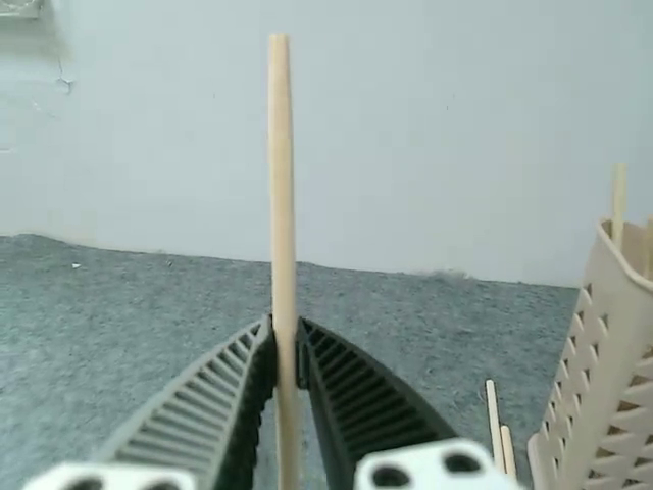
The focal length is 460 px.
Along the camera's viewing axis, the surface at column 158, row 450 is 8.0 cm out.
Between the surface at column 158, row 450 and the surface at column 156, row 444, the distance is 0.1 cm.
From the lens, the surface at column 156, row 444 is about 8.0 cm away.
